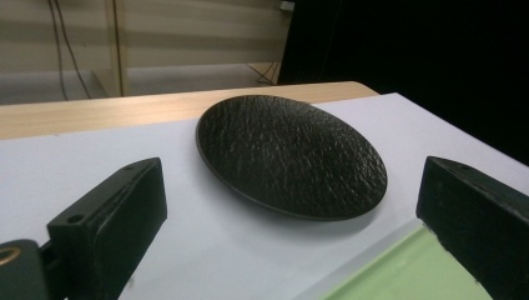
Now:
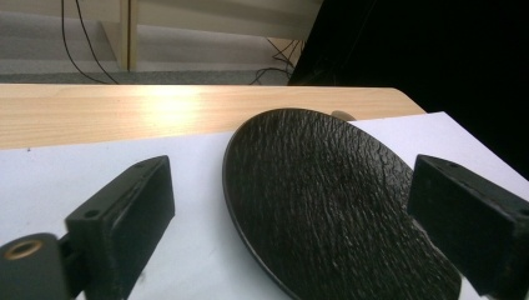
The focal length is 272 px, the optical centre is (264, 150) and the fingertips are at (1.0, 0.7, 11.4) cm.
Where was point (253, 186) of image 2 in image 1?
[220, 144]
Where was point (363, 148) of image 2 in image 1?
[314, 118]
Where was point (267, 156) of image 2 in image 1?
[232, 127]
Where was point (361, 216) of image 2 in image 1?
[310, 162]
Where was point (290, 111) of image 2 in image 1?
[249, 97]
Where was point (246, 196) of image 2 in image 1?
[214, 149]
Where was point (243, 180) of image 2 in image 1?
[212, 140]
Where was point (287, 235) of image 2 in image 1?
[247, 172]
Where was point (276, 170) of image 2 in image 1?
[239, 136]
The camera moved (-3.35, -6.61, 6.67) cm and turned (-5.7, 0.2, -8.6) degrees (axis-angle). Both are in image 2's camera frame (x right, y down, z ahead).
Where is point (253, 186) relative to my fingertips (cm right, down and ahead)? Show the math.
In image 1: (220, 144)
Lens distortion: small
With the camera's turn undone = (220, 144) rotated by (5.7, -0.2, 8.6) degrees = (222, 110)
Shift in y = 110 - 186 = -76 px
Pixels from centre = 110 - 150 = -40 px
Depth = (focal length · move down - pixels from centre · move ahead) / shift = (272 · (-6.61) - (-40) · 6.67) / (-76) = (-1797.92 - (-266.8)) / (-76) = -1531.12 / (-76) = 20.1 cm
Right of the camera = (x - centre x) · depth / focal length = (253 - 264) · 20.1 / 272 = -0.8 cm
Down from the camera = (y - centre y) · depth / focal length = (186 - 150) · 20.1 / 272 = 2.7 cm
Offset = (right, down, depth) - fingertips = (-0.8, 2.7, 20.1) - (1.0, 0.7, 11.4) = (-1.8, 2.0, 8.7) cm
Between the fingers? no
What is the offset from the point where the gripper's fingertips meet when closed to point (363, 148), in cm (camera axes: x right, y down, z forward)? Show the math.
In image 1: (314, 118)
Lens distortion: small
With the camera's turn undone = (314, 118) rotated by (5.7, -0.2, 8.6) degrees = (320, 98)
Shift in y = 98 - 148 = -50 px
Pixels from centre = 98 - 150 = -52 px
Depth = (focal length · move down - pixels from centre · move ahead) / shift = (272 · (-6.61) - (-52) · 6.67) / (-50) = (-1797.92 - (-346.84)) / (-50) = -1451.08 / (-50) = 29.0 cm
Right of the camera = (x - centre x) · depth / focal length = (363 - 264) · 29.0 / 272 = 10.6 cm
Down from the camera = (y - centre y) · depth / focal length = (148 - 150) · 29.0 / 272 = -0.2 cm
Offset = (right, down, depth) - fingertips = (10.6, -0.2, 29.0) - (1.0, 0.7, 11.4) = (9.6, -0.9, 17.6) cm
Between the fingers? no
